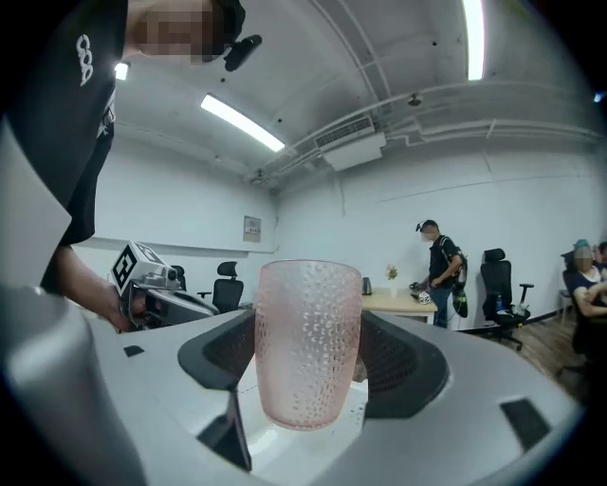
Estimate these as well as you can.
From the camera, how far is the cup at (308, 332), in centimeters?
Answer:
It's 6.3 centimeters away.
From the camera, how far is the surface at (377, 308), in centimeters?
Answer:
It's 119.6 centimeters away.
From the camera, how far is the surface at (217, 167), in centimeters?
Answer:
It's 250.3 centimeters away.
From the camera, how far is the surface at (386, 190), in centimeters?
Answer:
It's 211.8 centimeters away.
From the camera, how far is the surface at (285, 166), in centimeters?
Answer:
It's 265.0 centimeters away.
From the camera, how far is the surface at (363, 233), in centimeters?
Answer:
It's 229.3 centimeters away.
